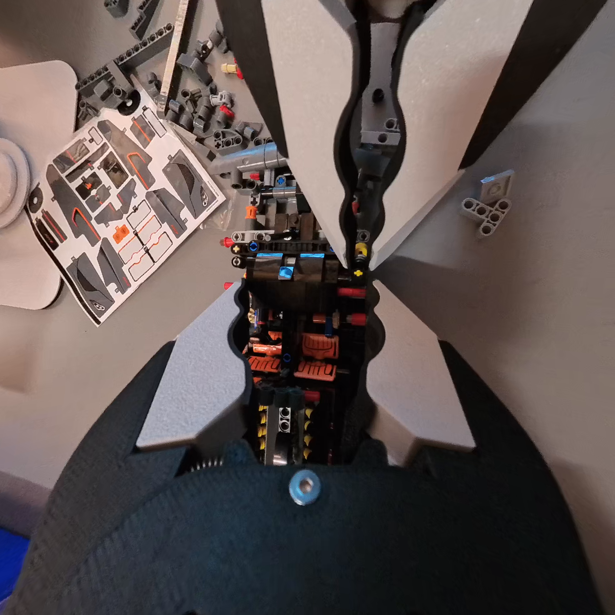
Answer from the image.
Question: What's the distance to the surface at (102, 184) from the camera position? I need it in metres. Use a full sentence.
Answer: From the viewpoint of this photo, the surface at (102, 184) is 0.224 metres away.

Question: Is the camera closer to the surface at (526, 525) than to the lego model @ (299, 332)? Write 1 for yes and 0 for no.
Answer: 1

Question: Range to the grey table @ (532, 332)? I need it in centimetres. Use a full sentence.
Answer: The estimated depth of the grey table @ (532, 332) from the camera is 15.1 centimetres.

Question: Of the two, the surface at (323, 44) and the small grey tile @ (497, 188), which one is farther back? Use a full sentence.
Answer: Of the surface at (323, 44) and the small grey tile @ (497, 188), the more distant from the viewpoint is the small grey tile @ (497, 188).

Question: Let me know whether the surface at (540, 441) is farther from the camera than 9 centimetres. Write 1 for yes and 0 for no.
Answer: 1

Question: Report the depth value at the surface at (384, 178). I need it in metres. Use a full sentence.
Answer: In camera coordinates, the surface at (384, 178) has a depth of 0.101 metres.

